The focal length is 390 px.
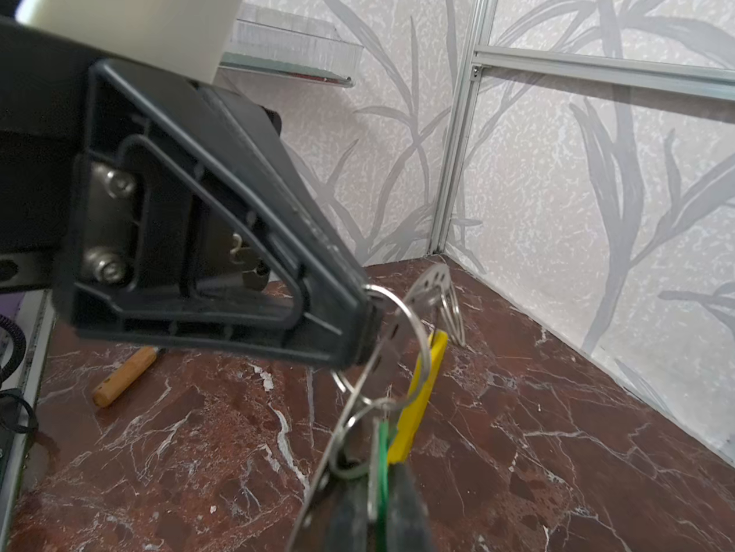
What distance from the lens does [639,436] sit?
0.500m

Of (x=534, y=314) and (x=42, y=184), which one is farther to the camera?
(x=534, y=314)

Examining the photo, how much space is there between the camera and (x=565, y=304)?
2.263ft

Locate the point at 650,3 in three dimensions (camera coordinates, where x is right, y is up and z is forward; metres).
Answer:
(0.384, 0.346, 0.514)

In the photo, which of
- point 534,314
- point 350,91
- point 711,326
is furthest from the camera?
point 534,314

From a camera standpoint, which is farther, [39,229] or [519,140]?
[519,140]

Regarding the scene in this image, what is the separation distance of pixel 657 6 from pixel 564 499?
0.592 meters

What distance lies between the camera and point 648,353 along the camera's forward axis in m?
0.586

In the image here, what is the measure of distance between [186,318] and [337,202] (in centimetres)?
70.8

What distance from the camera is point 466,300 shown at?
2.379 feet

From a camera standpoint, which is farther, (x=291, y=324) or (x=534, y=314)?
(x=534, y=314)

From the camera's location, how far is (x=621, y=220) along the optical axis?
58.9cm

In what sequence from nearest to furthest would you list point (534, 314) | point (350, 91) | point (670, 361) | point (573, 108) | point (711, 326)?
1. point (711, 326)
2. point (670, 361)
3. point (573, 108)
4. point (350, 91)
5. point (534, 314)

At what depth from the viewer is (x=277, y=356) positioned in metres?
0.087

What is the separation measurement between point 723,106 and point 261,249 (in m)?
0.627

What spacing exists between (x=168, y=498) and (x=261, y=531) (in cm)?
9.2

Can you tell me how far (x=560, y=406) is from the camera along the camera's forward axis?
0.528 m

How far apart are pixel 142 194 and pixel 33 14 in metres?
0.046

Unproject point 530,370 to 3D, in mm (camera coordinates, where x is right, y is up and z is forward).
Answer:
(239, -128, 582)

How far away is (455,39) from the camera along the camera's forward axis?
2.453ft

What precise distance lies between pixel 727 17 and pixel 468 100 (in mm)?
413

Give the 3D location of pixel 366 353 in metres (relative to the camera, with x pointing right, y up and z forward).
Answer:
(0.000, -0.015, 0.083)

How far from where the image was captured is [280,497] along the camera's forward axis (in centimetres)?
38.4
